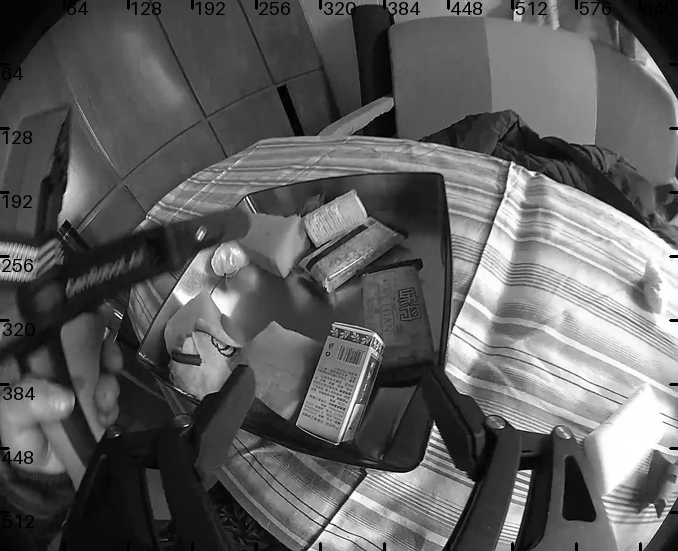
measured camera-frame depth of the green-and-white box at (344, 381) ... 5.7 inches
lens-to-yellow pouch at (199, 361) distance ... 7.3 inches
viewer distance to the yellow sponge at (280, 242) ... 9.9 inches
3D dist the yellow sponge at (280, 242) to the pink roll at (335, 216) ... 2.4 inches
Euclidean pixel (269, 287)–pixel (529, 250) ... 11.6 inches
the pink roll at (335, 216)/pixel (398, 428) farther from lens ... The pink roll at (335, 216)
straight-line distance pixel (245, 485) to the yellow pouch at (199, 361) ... 4.4 inches
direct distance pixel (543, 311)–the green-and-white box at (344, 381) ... 7.3 inches
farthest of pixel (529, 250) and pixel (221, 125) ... Pixel (221, 125)
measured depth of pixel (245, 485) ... 6.4 inches
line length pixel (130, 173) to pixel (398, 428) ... 37.9 inches
